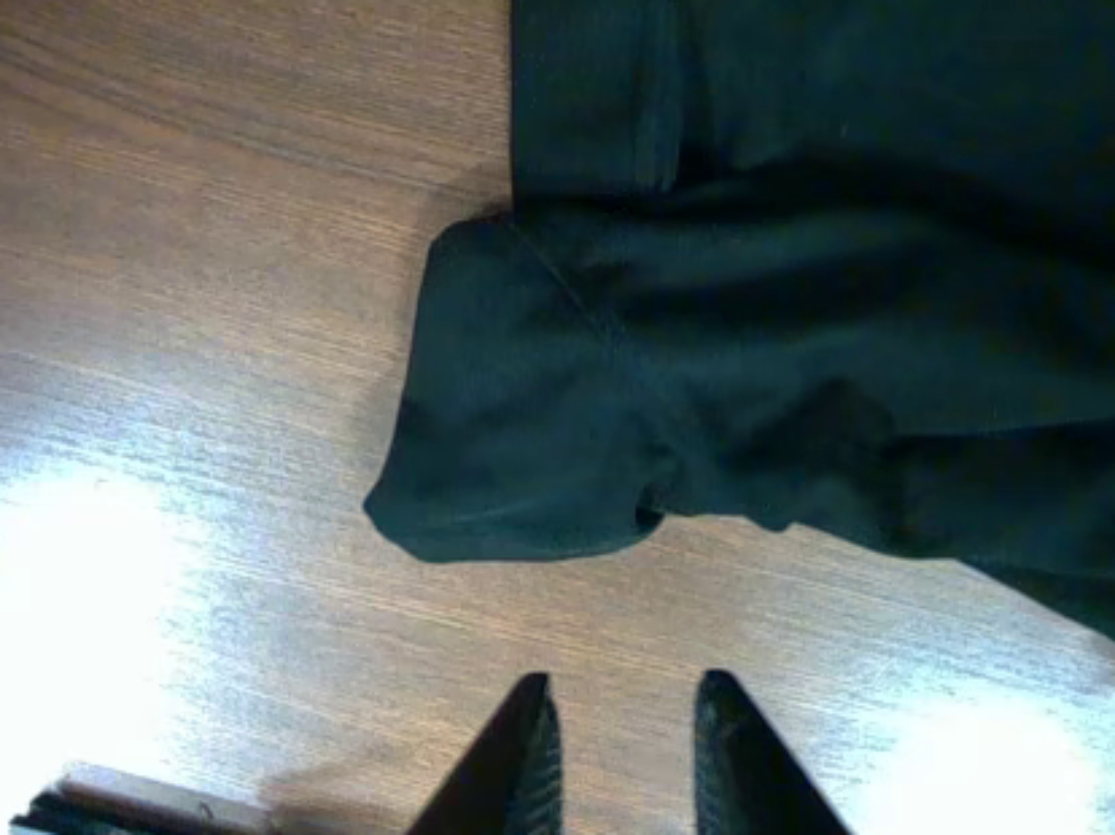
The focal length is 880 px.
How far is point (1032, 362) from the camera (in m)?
0.315
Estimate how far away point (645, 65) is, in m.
0.313
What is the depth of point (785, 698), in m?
0.387
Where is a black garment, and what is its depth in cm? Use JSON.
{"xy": [984, 270], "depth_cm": 31.6}
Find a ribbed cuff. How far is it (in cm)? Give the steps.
Pixel: (593, 12)
Edge pixels: (513, 61), (677, 61)
Size in pixels = 677 - 513 = 164 px
True size ≈ 6.0 cm
Distance = focal length * true size / size in pixels = 880 * 6.0 / 164 = 32.2 cm
